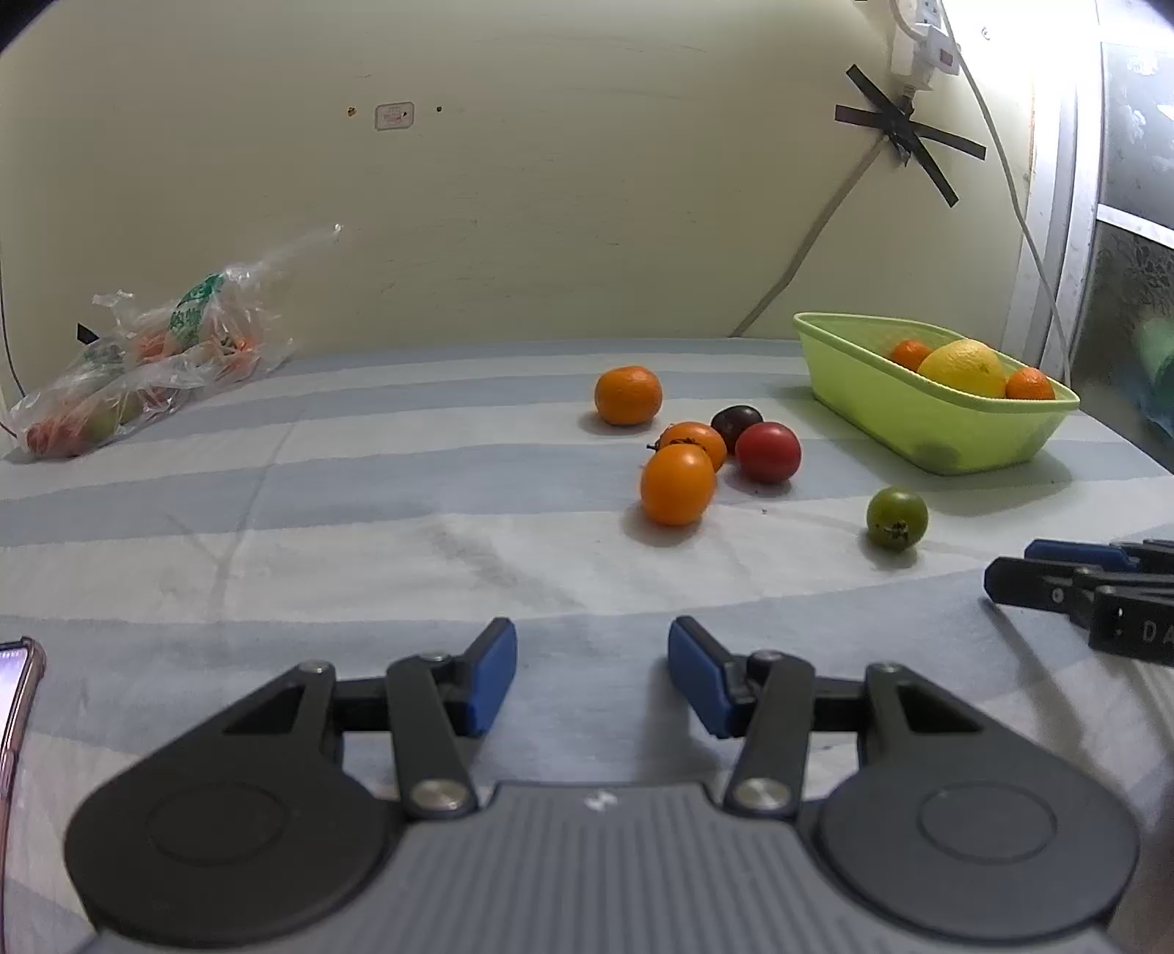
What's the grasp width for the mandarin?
1.5 inches
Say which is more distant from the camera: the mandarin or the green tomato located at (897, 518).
The mandarin
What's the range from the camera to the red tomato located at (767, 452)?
9.6 inches
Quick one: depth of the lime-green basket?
10.3 inches
